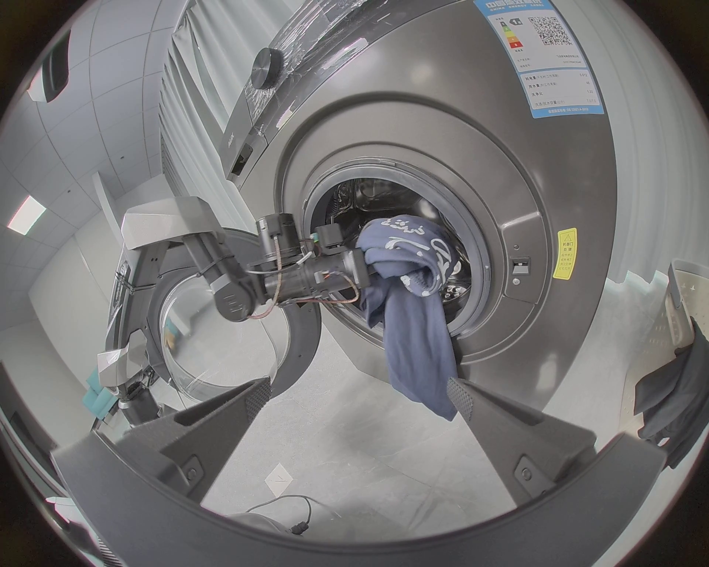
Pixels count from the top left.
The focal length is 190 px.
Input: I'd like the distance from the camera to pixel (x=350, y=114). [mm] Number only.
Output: 166
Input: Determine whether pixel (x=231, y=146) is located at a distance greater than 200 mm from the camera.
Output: Yep
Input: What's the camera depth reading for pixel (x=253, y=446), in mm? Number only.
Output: 562
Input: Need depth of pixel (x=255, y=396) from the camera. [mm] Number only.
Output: 79
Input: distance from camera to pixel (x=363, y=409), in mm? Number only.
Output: 569
